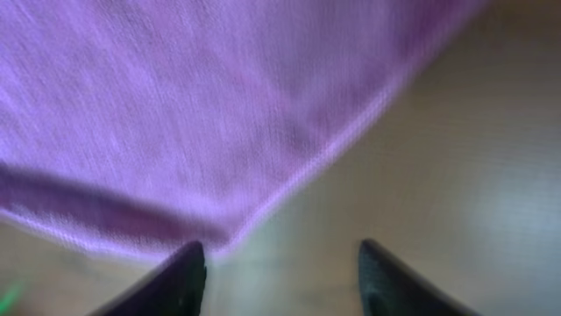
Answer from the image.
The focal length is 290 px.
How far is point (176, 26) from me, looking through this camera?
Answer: It's about 12.1 centimeters away.
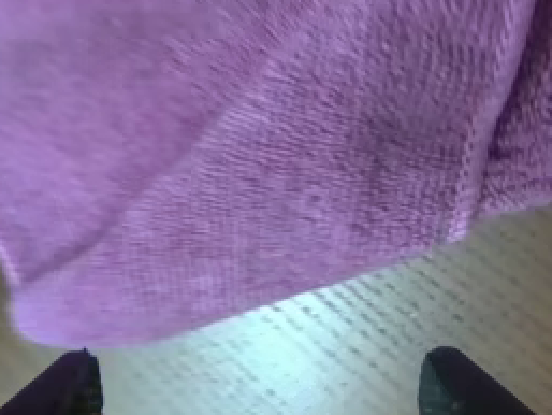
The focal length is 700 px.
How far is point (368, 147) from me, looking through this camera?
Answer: It's about 15.9 centimeters away.
